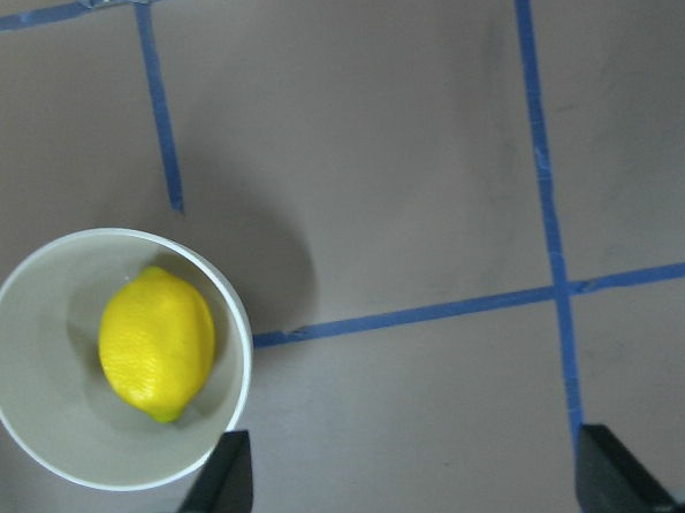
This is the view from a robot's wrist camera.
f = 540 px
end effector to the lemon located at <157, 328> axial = 0.151 m
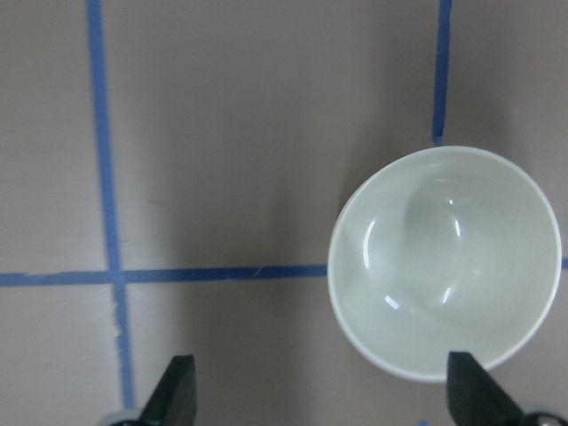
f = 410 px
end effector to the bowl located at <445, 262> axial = 0.166 m
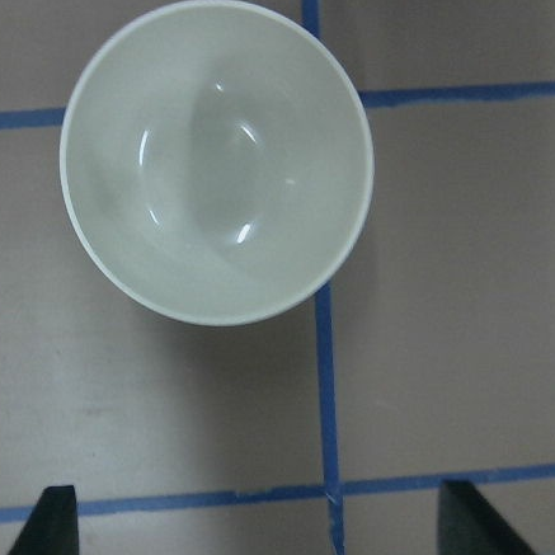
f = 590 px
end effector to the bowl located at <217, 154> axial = 0.206 m
